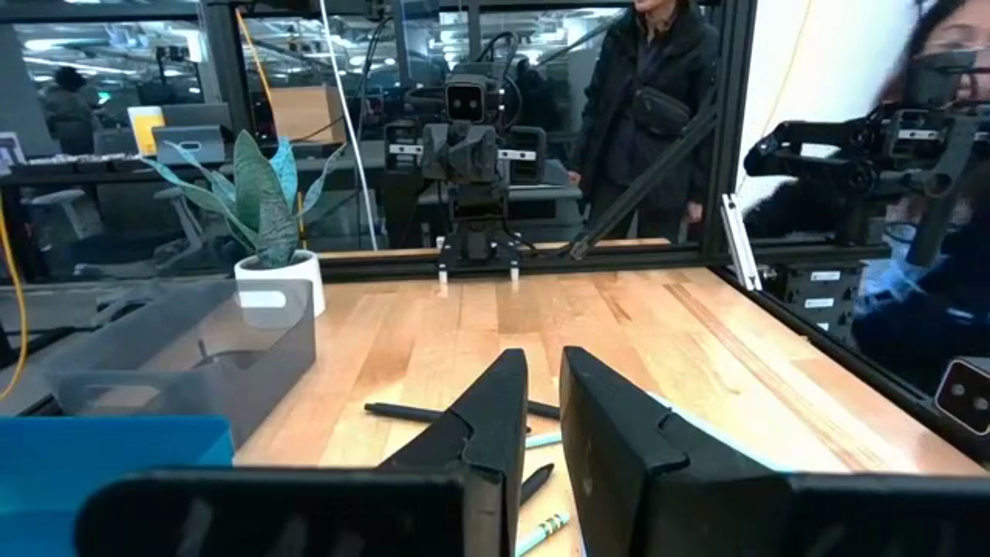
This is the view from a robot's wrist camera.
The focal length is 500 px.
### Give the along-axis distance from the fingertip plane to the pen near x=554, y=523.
14.0 cm.

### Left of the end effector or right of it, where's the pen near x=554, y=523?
Right.

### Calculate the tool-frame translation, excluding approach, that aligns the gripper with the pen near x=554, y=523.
2.3 cm right, 18.7 cm down.

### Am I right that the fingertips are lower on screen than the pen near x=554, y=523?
No.

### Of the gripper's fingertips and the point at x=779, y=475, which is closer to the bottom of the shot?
The point at x=779, y=475.

